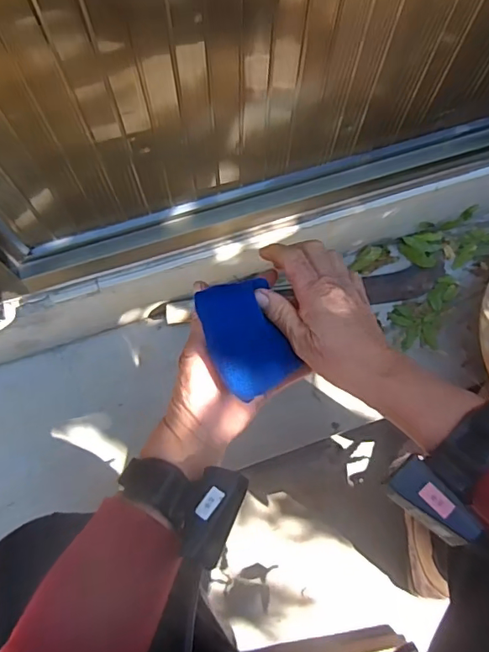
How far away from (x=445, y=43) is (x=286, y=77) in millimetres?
385

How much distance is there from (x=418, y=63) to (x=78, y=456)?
2.143ft

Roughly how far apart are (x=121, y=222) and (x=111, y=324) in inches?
8.07

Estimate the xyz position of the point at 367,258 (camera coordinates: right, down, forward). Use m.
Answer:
(0.197, -0.109, 0.794)

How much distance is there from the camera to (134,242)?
62.2 centimetres

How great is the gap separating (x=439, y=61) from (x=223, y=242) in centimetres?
31.1

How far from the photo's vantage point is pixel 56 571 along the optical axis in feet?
1.21

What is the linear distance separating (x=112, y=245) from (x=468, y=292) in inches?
21.83

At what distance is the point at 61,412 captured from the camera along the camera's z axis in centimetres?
73.7

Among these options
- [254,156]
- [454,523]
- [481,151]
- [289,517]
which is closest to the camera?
[454,523]

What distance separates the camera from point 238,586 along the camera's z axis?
80.3 cm

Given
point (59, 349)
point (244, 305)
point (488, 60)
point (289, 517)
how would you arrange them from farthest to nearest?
point (289, 517) → point (59, 349) → point (488, 60) → point (244, 305)

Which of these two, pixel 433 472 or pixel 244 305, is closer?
pixel 433 472

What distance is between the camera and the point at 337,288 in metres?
0.41

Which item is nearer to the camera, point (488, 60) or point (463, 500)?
point (463, 500)

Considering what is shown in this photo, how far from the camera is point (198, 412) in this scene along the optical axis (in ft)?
1.37

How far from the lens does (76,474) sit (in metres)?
0.71

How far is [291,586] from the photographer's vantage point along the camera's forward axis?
2.641 ft

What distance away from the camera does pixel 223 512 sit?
375 millimetres

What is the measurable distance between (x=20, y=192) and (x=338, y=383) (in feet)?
1.17

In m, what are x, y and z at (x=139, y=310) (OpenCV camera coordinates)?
(-0.158, -0.023, 0.741)

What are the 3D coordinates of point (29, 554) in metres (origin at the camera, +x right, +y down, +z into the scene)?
(-0.184, 0.196, 0.424)

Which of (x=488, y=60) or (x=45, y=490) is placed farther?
(x=45, y=490)
